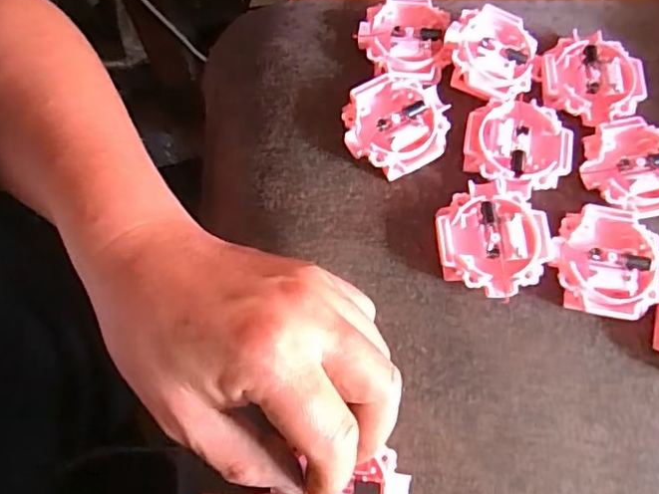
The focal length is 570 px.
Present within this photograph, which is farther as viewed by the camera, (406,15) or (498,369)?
(406,15)

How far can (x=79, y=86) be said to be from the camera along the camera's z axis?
282 millimetres

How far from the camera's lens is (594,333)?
0.905 ft

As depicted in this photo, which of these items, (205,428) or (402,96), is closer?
(205,428)

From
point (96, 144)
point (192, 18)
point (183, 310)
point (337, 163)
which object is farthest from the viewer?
point (192, 18)

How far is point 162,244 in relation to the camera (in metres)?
0.229

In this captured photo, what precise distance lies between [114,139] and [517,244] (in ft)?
0.647

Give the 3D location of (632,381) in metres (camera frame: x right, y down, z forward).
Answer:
(0.139, 0.061, 0.271)

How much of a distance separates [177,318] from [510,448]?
0.158 metres

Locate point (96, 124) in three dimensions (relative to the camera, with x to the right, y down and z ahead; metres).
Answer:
(-0.113, -0.059, 0.270)

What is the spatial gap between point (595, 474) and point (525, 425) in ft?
0.112

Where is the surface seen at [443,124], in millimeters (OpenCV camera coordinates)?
(58, -63, 289)

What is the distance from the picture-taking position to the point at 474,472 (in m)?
0.258

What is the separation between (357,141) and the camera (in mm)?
289

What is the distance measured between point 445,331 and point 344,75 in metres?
0.144

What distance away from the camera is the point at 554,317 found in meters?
0.277

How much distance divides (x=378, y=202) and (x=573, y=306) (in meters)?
0.105

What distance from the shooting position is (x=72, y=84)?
280 millimetres

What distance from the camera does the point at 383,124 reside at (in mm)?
288

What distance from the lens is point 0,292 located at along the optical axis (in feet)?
1.293

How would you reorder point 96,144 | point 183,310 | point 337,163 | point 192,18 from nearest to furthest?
point 183,310 < point 96,144 < point 337,163 < point 192,18

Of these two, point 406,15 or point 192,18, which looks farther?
point 192,18

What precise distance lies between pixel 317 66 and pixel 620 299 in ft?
0.632
